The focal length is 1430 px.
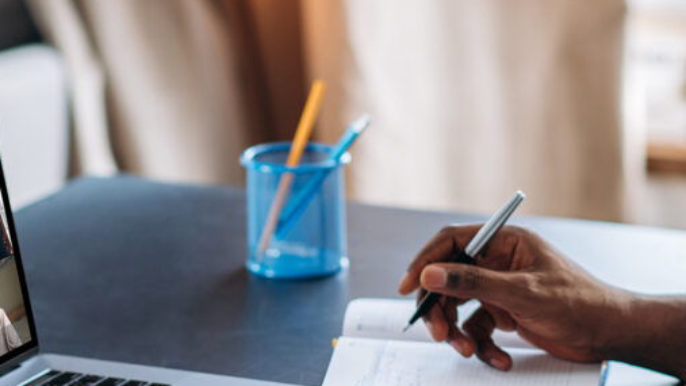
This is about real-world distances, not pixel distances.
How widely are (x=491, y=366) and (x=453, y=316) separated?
0.22 ft

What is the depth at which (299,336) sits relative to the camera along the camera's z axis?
132cm

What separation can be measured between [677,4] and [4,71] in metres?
1.29

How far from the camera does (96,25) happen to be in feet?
9.16

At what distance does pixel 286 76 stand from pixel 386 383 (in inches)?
71.1

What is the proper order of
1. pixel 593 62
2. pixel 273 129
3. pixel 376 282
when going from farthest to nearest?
pixel 273 129, pixel 593 62, pixel 376 282

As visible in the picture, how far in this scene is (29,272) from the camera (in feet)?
4.97

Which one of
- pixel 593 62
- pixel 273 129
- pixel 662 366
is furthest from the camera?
pixel 273 129

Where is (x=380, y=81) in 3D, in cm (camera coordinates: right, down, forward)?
(7, -21, 266)

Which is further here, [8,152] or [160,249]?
[8,152]

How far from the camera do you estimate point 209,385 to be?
3.96ft

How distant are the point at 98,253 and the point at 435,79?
1176mm

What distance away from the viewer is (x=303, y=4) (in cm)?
277

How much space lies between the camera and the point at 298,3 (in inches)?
113

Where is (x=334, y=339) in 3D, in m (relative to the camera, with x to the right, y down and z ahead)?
(-0.01, 0.13, 1.31)

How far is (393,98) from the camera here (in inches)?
105

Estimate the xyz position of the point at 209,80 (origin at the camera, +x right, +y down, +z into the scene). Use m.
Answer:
(-0.26, -0.22, 2.83)

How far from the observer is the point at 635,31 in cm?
285

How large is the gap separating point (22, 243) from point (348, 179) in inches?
45.9

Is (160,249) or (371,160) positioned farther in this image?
(371,160)

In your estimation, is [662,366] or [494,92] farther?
[494,92]

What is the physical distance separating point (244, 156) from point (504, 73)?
1.14 meters

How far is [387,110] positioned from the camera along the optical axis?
8.75 ft
